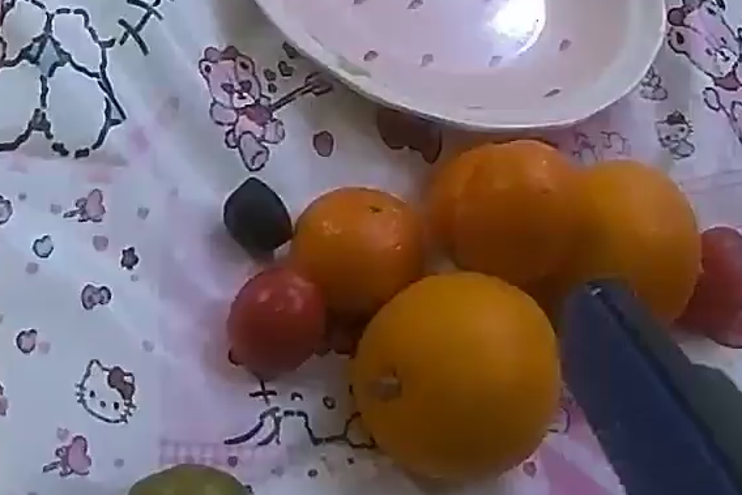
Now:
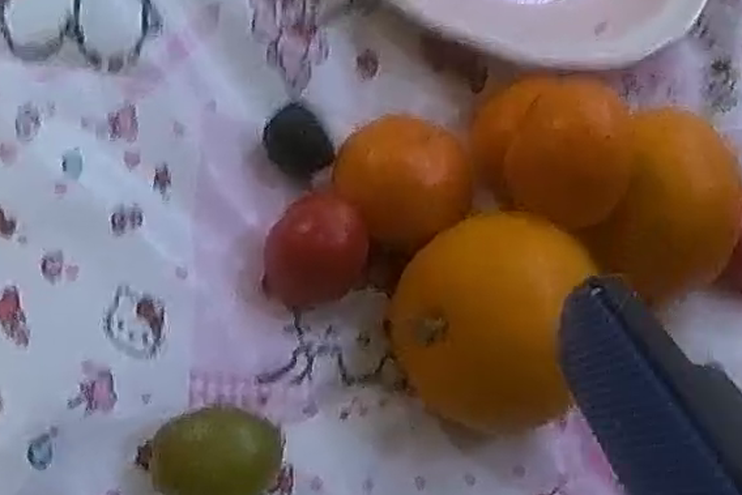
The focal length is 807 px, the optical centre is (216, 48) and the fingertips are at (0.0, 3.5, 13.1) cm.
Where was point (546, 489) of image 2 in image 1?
out of view
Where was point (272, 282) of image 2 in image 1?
[237, 351]
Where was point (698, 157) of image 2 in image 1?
[648, 205]
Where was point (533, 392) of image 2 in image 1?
[497, 440]
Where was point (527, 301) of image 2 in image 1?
[482, 354]
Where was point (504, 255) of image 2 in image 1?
[458, 312]
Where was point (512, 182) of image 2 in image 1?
[460, 243]
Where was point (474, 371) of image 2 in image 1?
[437, 424]
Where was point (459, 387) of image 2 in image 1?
[423, 440]
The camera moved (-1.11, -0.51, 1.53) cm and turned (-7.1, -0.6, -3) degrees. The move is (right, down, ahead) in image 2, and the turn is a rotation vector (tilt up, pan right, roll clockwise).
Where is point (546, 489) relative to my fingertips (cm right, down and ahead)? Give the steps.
In image 1: out of view, so can't triangulate
Depth by eye ~ 19.2 cm
Right of the camera ~ 9.5 cm
Down from the camera ~ 12.6 cm
From the fingertips = (right, down, depth) - fingertips = (9.5, 12.6, 19.2) - (0.0, 3.5, 13.1) = (9.5, 9.1, 6.1) cm
Between the fingers? no
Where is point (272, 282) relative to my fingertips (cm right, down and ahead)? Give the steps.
In image 1: (237, 351)
Lens distortion: large, but it has little effect on this depth
With the camera's turn undone = (237, 351) rotated by (7.1, 0.6, 3) degrees = (232, 242)
Disparity in x = 232 - 272 = -40 px
Pixels from centre = 232 - 216 = 16 px
Depth = (focal length * move right - pixels from centre * move ahead) / disparity = (807 * (-1.11) - 16 * 1.53) / (-40) = (-895.77 - 24.48) / (-40) = -920.25 / (-40) = 23.0 cm
Right of the camera ~ 1.6 cm
Down from the camera ~ 6.9 cm
From the fingertips = (right, down, depth) - fingertips = (1.6, 6.9, 23.0) - (0.0, 3.5, 13.1) = (1.6, 3.4, 9.9) cm
Between the fingers? no
